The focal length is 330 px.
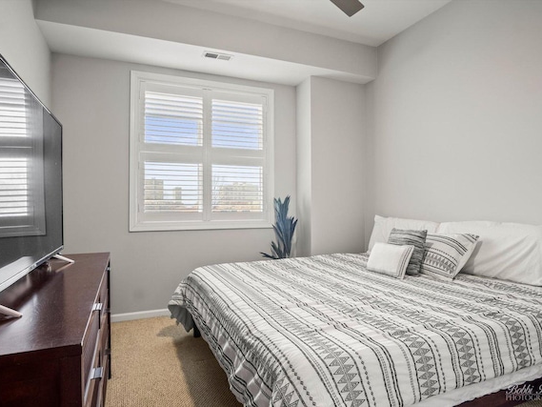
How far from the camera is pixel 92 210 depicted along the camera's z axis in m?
3.11

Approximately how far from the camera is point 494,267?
2347 millimetres

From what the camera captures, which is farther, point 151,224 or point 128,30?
point 151,224

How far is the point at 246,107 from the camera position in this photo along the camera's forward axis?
12.5 ft

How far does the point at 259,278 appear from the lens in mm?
2319

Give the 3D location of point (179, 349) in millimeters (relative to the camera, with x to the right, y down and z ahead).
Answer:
(-719, 1143, 2551)

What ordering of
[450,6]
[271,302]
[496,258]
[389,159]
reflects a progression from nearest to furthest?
[271,302] → [496,258] → [450,6] → [389,159]

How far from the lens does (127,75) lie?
10.6ft

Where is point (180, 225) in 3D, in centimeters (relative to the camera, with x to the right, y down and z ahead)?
(-96, 23, 345)

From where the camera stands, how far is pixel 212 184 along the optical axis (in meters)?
3.64

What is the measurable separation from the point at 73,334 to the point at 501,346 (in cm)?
172

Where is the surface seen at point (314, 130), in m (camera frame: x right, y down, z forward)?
(0.49, -0.83, 3.73)

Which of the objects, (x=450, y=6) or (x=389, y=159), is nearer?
(x=450, y=6)

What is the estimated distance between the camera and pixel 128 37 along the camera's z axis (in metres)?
2.75

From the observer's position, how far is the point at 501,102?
2614 millimetres

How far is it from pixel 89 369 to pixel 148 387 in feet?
3.80

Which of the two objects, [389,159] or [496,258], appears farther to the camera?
[389,159]

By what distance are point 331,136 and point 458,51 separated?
141 cm

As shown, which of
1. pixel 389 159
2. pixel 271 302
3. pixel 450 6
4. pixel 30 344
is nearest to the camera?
pixel 30 344

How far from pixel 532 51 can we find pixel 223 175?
2.84 meters

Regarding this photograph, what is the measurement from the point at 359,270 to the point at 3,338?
2318 millimetres

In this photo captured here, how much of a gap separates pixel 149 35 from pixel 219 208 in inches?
70.7

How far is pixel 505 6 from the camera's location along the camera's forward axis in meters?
2.58
